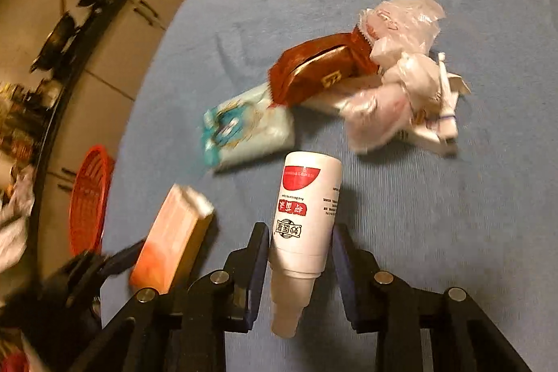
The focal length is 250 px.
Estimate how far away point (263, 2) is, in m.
0.26
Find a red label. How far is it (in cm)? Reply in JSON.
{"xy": [293, 207], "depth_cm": 10.8}
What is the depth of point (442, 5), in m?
0.17
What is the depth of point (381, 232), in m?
0.14
